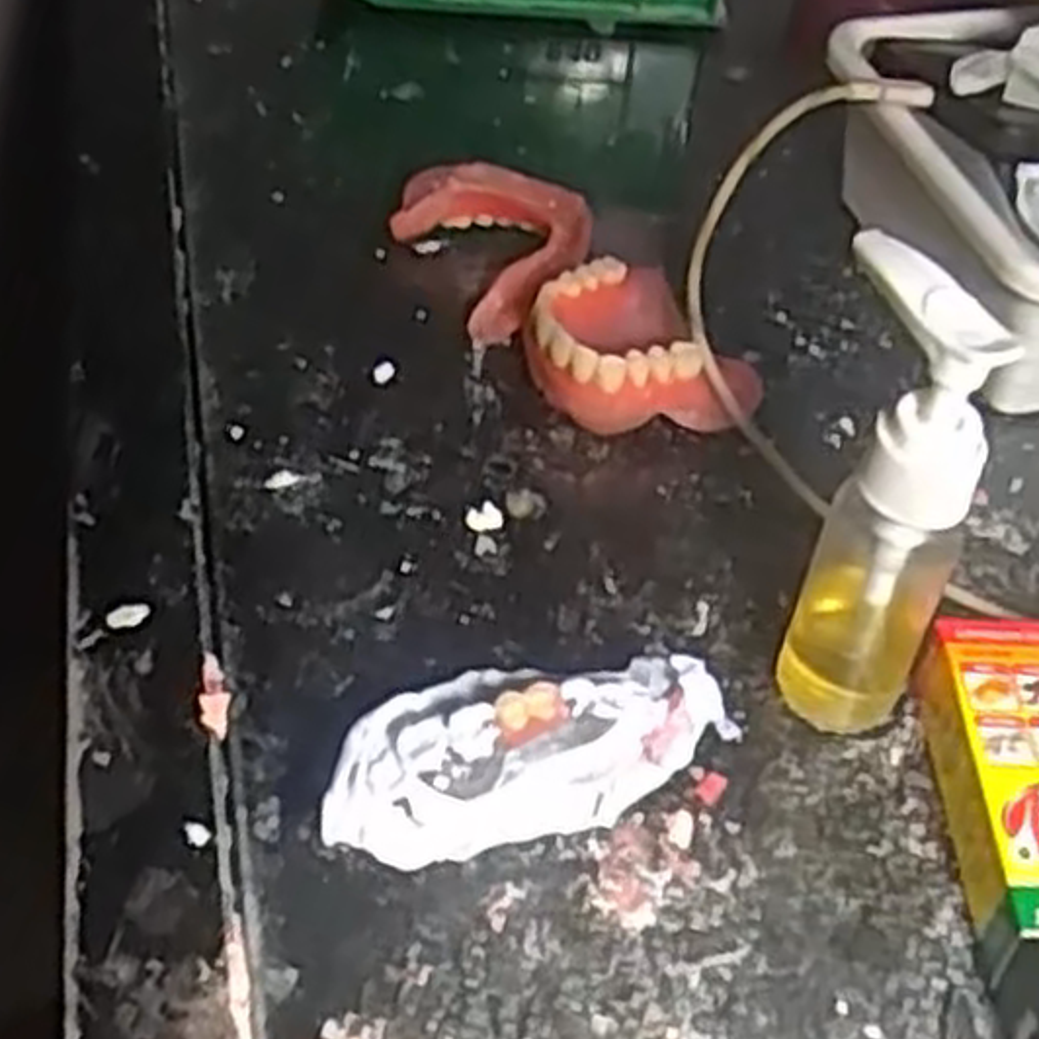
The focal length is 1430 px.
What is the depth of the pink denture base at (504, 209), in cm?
44.6
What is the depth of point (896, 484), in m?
0.292
